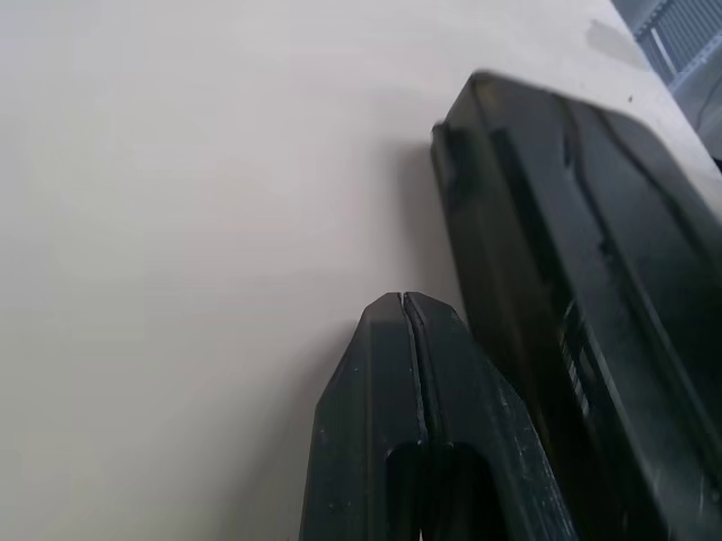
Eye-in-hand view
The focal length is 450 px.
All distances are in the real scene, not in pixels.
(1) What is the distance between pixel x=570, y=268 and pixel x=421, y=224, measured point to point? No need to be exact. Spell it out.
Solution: Five centimetres
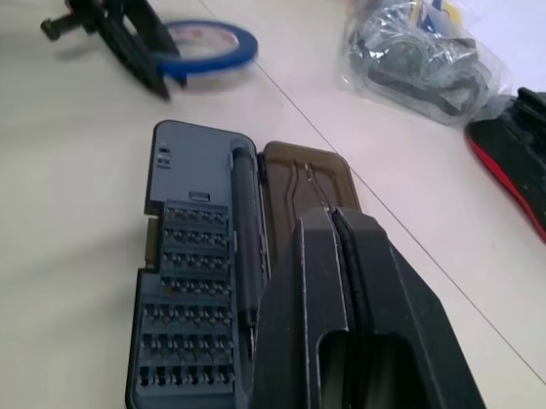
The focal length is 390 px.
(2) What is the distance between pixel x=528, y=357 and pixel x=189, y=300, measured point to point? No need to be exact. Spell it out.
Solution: Twenty-eight centimetres
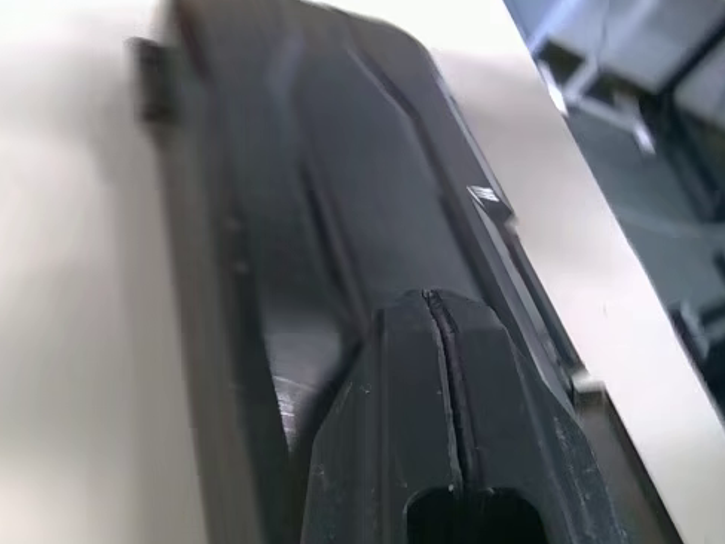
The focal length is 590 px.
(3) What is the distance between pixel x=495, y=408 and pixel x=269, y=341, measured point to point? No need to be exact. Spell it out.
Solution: Four centimetres
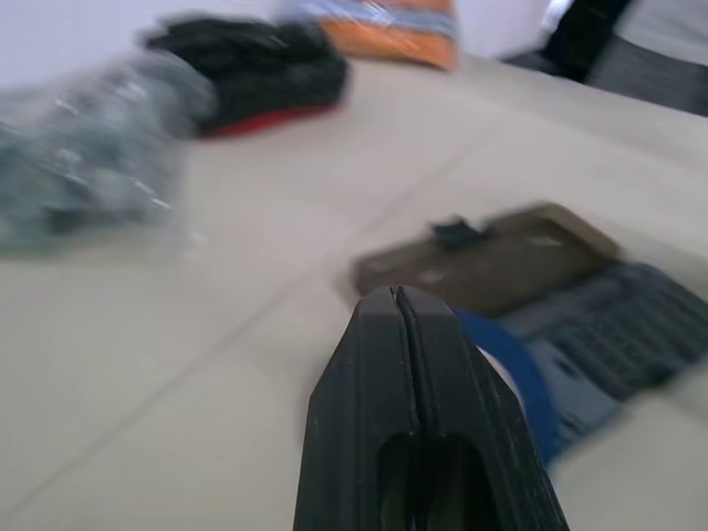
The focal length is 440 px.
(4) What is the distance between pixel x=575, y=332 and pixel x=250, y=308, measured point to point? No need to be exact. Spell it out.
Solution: Twenty centimetres
